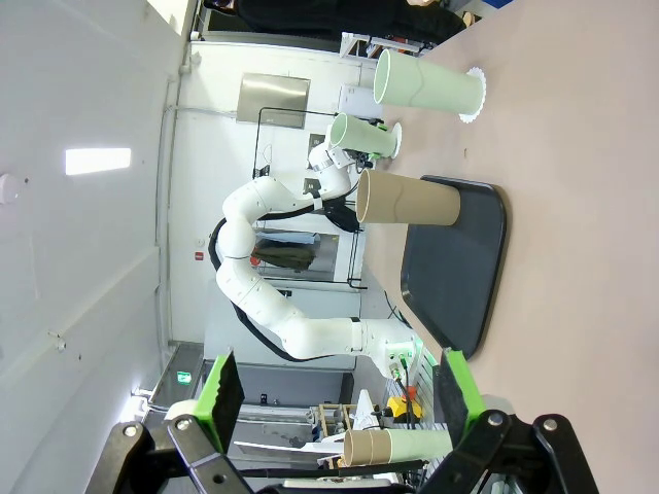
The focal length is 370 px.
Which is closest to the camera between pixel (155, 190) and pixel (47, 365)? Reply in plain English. Of pixel (155, 190) and pixel (47, 365), the camera is closer to pixel (47, 365).
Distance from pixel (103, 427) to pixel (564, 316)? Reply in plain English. From pixel (564, 316) to pixel (103, 427) it is 3.74 meters.
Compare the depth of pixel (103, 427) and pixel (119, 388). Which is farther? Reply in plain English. Of pixel (103, 427) and pixel (119, 388), the one sitting further away is pixel (119, 388).
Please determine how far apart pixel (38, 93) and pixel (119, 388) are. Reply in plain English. The Euclidean distance from pixel (38, 93) to pixel (119, 388) measures 2.87 meters.
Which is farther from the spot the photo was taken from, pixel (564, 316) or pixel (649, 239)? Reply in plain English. Checking pixel (564, 316) against pixel (649, 239), the farther from the camera turns out to be pixel (564, 316).
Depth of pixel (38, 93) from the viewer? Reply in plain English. From where the picture was taken, pixel (38, 93) is about 1.55 meters away.
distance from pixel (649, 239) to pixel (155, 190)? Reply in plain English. The distance separating pixel (649, 239) and pixel (155, 190) is roughly 4.33 meters.
